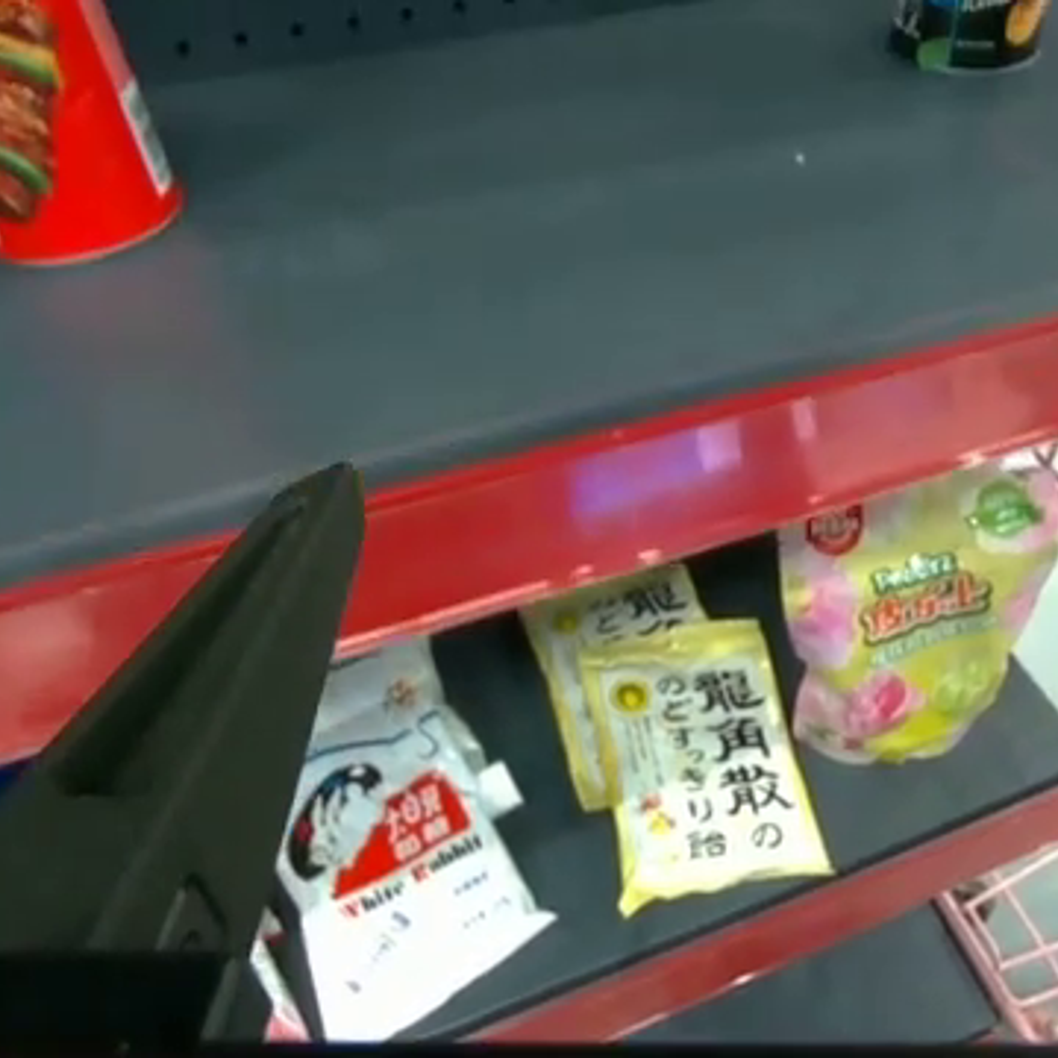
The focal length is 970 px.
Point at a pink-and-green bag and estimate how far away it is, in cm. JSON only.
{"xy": [924, 601], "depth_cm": 57.1}
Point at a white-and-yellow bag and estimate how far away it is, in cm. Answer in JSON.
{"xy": [715, 768], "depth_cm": 61.6}
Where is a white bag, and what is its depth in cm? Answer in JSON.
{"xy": [392, 853], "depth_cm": 56.4}
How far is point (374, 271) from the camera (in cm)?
31.2
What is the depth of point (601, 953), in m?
0.565
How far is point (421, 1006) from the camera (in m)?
0.539
